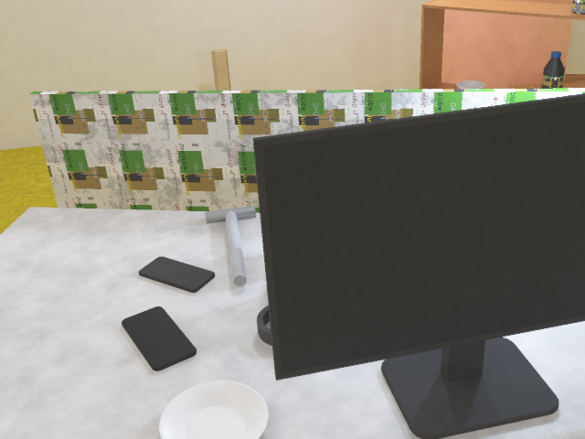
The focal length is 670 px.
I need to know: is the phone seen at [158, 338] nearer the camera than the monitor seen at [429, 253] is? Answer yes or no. No.
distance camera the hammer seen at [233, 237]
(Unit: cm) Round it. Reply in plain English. The depth of the hammer seen at [233, 237] is 138cm.
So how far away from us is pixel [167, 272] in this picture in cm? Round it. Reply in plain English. The z-distance from the camera to pixel [167, 272] is 131cm.
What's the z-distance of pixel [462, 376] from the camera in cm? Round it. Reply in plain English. From where the picture was taken, pixel [462, 376] is about 100cm away.
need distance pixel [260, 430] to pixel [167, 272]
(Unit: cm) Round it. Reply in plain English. Pixel [260, 430] and pixel [167, 272] sit about 47cm from each other.
